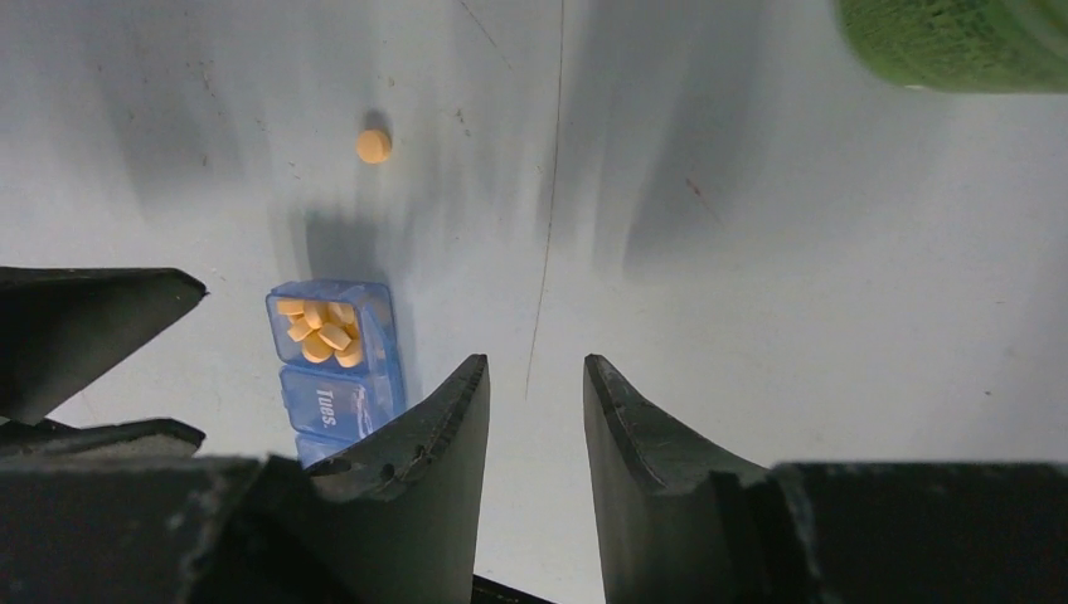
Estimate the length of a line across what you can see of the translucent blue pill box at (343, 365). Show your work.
Actual size: about 4.4 cm
Opposite edges: (280, 377), (398, 356)
Apparent size = sqrt((398 - 280)^2 + (377 - 356)^2) = 120 px
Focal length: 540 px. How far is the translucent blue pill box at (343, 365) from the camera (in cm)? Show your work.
Distance = focal length * actual size / apparent size = 540 * 4.4 / 120 = 19.8 cm
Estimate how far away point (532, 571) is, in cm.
22.0
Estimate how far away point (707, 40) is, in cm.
13.4
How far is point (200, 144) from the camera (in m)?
0.197
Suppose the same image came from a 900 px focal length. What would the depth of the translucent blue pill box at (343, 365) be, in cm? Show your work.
Distance = focal length * actual size / apparent size = 900 * 4.4 / 120 = 33.0 cm
